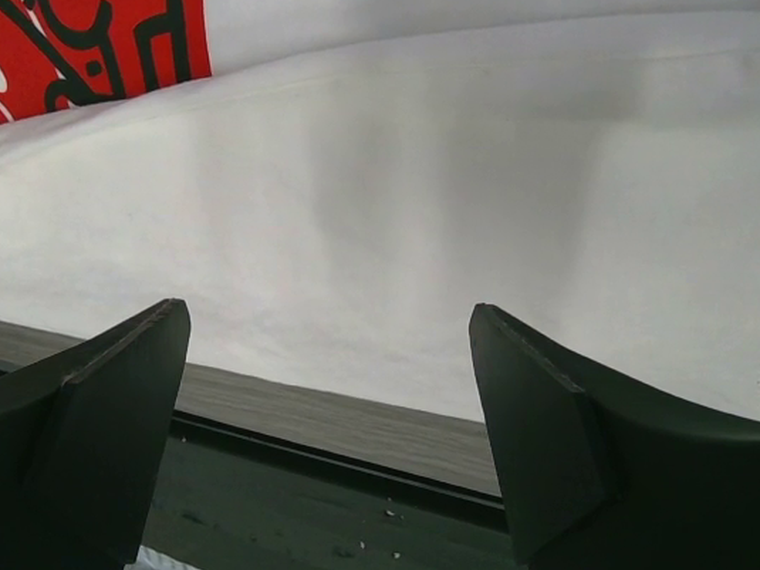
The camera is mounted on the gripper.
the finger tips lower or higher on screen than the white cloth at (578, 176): lower
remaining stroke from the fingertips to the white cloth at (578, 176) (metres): 0.048
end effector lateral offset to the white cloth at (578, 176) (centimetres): right by 7.9
